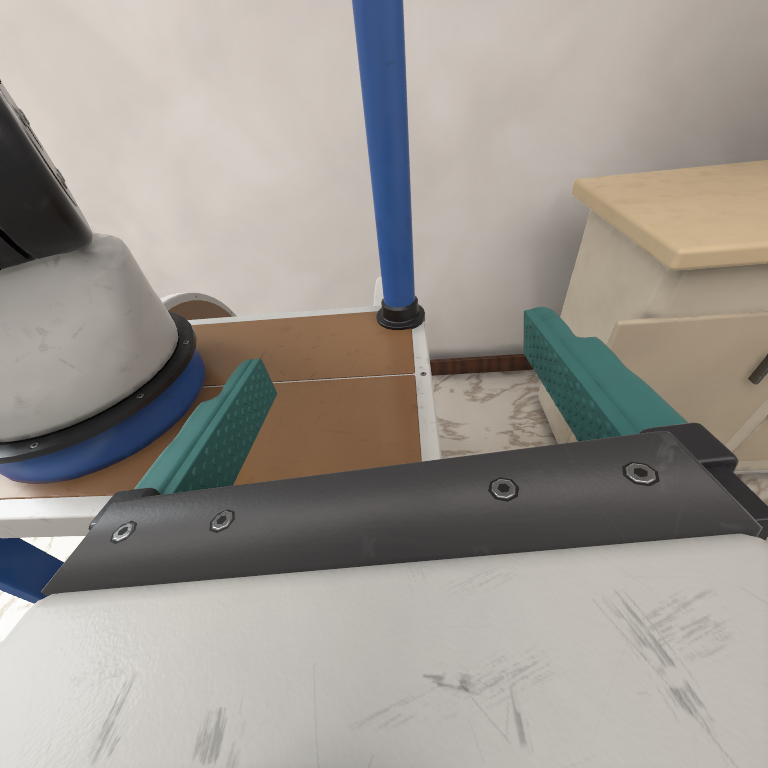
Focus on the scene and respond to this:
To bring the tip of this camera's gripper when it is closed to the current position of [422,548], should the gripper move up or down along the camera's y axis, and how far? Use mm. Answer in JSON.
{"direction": "down", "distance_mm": 37}

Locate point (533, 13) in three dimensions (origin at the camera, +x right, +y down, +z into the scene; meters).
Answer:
(0.351, -0.870, 0.827)

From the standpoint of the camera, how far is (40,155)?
19.6 cm

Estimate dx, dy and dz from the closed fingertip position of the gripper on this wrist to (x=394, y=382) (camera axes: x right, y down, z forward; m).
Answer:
(0.006, 0.011, 0.148)

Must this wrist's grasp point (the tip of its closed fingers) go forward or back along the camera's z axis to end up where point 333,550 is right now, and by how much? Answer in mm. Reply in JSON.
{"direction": "back", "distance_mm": 97}

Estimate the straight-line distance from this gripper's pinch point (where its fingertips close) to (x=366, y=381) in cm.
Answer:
15.3

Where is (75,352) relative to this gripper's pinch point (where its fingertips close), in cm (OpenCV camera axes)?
(-20.2, -0.8, 7.6)

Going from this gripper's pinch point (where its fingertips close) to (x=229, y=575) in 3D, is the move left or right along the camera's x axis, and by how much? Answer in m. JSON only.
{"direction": "left", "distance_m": 0.027}

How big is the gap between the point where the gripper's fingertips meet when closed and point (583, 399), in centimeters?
7.9

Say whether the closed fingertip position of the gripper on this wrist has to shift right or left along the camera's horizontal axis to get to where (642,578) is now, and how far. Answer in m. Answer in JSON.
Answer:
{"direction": "right", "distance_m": 0.028}

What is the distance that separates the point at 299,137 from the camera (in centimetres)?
99.9

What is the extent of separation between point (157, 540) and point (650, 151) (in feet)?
4.67

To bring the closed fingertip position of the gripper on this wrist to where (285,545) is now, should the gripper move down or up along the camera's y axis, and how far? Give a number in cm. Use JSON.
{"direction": "down", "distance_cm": 3.9}

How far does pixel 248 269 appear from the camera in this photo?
4.169 ft

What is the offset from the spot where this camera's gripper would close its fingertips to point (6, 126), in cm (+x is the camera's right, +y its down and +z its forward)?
(-18.5, -11.2, 1.8)

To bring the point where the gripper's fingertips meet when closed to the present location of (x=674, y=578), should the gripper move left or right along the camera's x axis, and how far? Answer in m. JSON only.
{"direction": "right", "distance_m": 0.032}

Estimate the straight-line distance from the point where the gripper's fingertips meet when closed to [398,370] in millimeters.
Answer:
159

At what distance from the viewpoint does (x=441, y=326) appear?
1.42 m

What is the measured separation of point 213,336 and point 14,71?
1205mm

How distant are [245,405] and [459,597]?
11.2 cm
